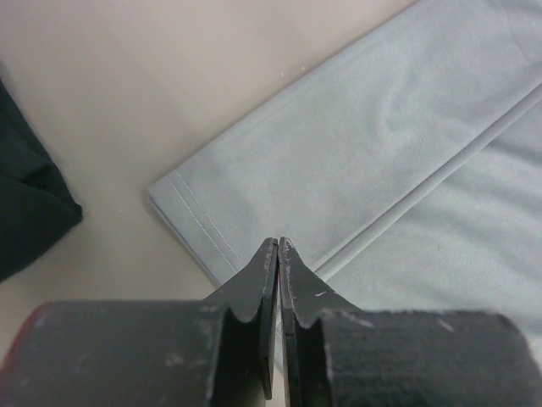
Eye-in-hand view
Depth reading at the spot at x=143, y=91?
A. 8in
B. 1in
C. 4in
D. 2in
Answer:
A. 8in
What's the z-distance of the spot at x=25, y=37 from the camera?
A. 2in
B. 8in
C. 4in
D. 1in
Answer:
B. 8in
Check which of the spot at x=351, y=143 and the spot at x=15, y=185 is farther from the camera.
A. the spot at x=351, y=143
B. the spot at x=15, y=185
Answer:
A. the spot at x=351, y=143
Along the viewing direction, how far away is the spot at x=153, y=117?
A. 8in
B. 17in
Answer:
A. 8in
Distance from camera to the spot at x=390, y=31: does it exceed 5.4in?
A. No
B. Yes
Answer:
B. Yes
depth of the spot at x=393, y=85
A. 1in
B. 9in
C. 3in
D. 5in
Answer:
B. 9in
